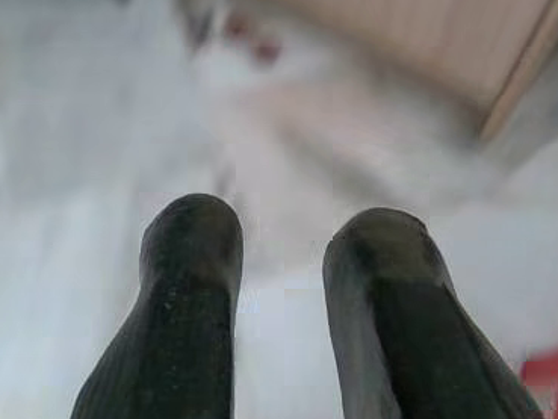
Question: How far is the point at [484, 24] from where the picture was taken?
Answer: Around 0.788 meters.

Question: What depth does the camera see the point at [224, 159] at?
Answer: The camera is 0.876 meters from the point at [224, 159].

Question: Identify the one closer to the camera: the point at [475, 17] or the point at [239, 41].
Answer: The nearer one is the point at [475, 17].

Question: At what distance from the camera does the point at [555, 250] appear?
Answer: 0.853 meters from the camera.

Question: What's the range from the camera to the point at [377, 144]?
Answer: Roughly 0.912 meters from the viewpoint.

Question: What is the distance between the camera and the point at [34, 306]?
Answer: Depth: 0.750 meters.

